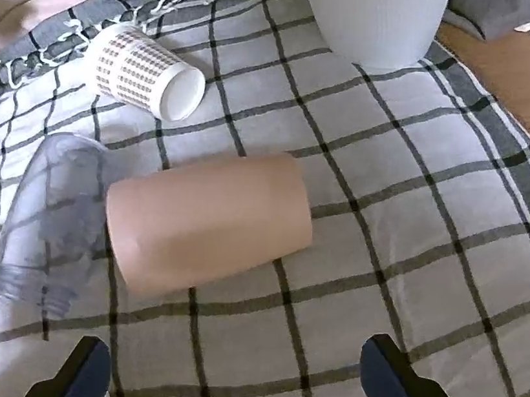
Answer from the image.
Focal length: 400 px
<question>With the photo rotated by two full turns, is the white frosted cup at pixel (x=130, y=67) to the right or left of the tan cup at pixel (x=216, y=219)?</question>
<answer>left</answer>
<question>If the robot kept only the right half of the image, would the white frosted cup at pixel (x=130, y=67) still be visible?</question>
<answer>no</answer>
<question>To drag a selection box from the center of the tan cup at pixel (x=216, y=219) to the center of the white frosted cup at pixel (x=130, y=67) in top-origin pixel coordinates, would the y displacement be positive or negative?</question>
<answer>negative</answer>
